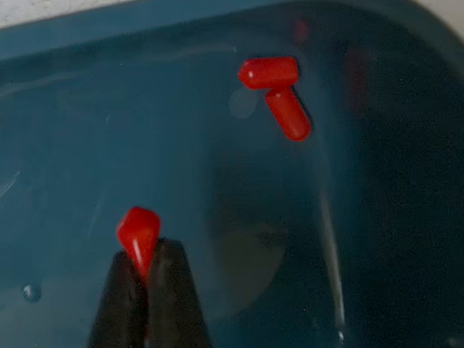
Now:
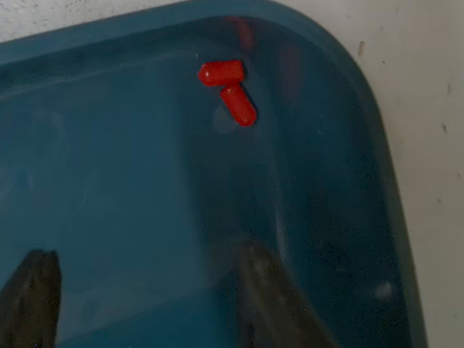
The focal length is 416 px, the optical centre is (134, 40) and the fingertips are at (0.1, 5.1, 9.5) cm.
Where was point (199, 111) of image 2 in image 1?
[238, 119]
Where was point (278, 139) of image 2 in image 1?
[337, 157]
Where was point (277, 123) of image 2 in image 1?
[336, 138]
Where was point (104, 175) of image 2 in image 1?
[117, 195]
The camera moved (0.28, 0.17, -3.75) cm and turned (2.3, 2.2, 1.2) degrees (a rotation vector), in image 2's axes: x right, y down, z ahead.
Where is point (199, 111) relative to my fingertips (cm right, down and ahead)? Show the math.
In image 1: (238, 119)
Lens distortion: small
Without the rotation = (238, 119) rotated by (-2.3, -2.2, -1.2) degrees = (224, 134)
Shift in x = 224 − 199 = 25 px
Pixels from centre = 224 − 134 = 90 px
Depth = (focal length × move right − pixels from centre × move ahead) ÷ shift = (416 × 0.28 − 90 × (-3.75)) ÷ 25 = (116.48 − (-337.5)) ÷ 25 = 453.98 ÷ 25 = 18.2 cm
Right of the camera ≈ 2.9 cm
Down from the camera ≈ 2.9 cm
From the fingertips = (right, down, depth) − fingertips = (2.9, 2.9, 18.2) − (0.1, 5.1, 9.5) = (2.8, -2.2, 8.7) cm
If I closed now, would that point be between the fingertips? no
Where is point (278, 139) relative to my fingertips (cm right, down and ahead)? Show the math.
In image 1: (337, 157)
Lens distortion: small
Without the rotation = (337, 157) rotated by (-2.3, -2.2, -1.2) degrees = (322, 169)
Shift in x = 322 − 278 = 44 px
Pixels from centre = 322 − 134 = 188 px
Depth = (focal length × move right − pixels from centre × move ahead) ÷ shift = (416 × 0.28 − 188 × (-3.75)) ÷ 44 = (116.48 − (-705)) ÷ 44 = 821.48 ÷ 44 = 18.7 cm
Right of the camera ≈ 6.5 cm
Down from the camera ≈ 4.1 cm
From the fingertips = (right, down, depth) − fingertips = (6.5, 4.1, 18.7) − (0.1, 5.1, 9.5) = (6.4, -1.0, 9.2) cm
If I closed now, would that point be between the fingertips? no
